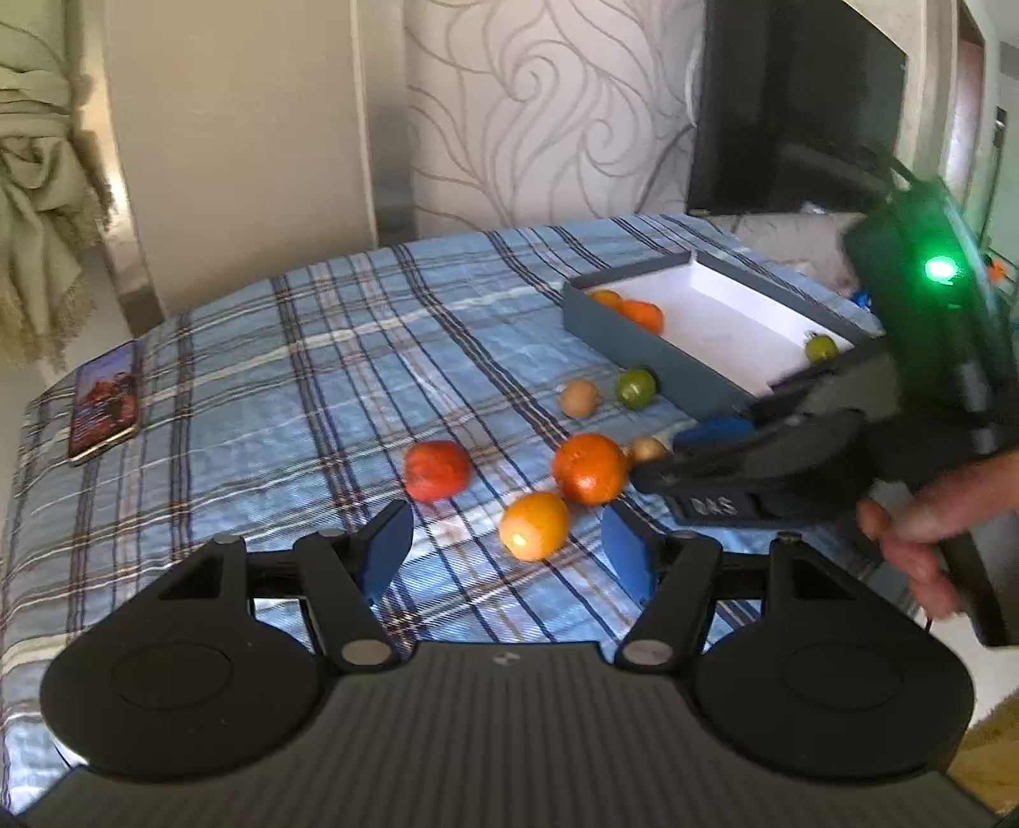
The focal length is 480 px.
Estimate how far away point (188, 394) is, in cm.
32.1
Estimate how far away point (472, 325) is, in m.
0.391
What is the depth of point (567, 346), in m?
0.366
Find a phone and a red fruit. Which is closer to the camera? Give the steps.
Phone: at (104, 412), depth ~ 29.2 cm
Red fruit: at (437, 467), depth ~ 23.7 cm
Compare the depths: 23.7 < 29.2
Answer: red fruit
